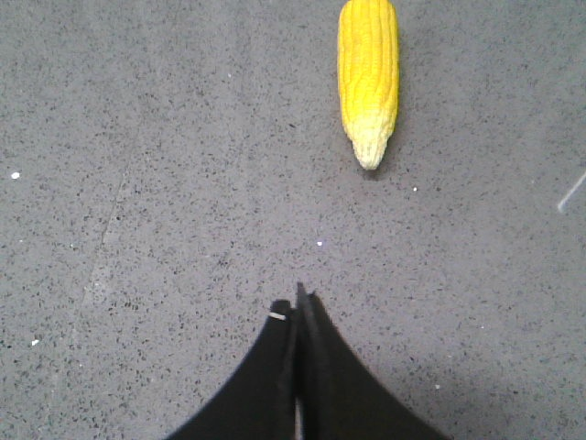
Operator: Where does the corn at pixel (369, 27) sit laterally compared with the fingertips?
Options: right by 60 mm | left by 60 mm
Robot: right by 60 mm
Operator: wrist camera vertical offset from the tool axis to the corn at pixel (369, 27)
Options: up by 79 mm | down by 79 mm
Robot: up by 79 mm
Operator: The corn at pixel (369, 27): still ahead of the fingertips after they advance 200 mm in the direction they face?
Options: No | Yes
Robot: Yes
